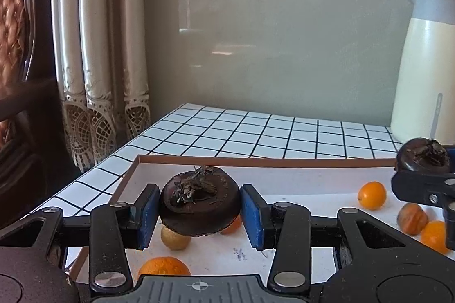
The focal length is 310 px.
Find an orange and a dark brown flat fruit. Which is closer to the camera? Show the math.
Orange: pixel (165, 267), depth ≈ 19.8 cm
Dark brown flat fruit: pixel (199, 205), depth ≈ 12.9 cm
Comparison: 12.9 < 19.8
Closer: dark brown flat fruit
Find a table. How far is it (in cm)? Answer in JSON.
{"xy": [242, 130], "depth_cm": 53.3}
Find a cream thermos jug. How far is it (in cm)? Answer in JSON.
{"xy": [432, 64], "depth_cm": 37.4}
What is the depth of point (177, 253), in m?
0.253
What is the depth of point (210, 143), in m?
0.481
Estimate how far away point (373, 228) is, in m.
0.080
